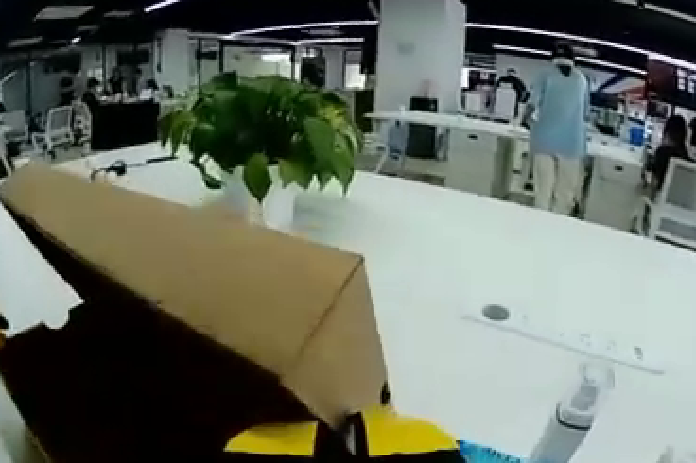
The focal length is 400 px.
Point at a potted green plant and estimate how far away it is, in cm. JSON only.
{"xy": [260, 138], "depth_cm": 62.6}
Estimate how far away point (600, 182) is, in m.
2.478
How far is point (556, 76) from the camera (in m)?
2.216
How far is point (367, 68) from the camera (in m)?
5.720
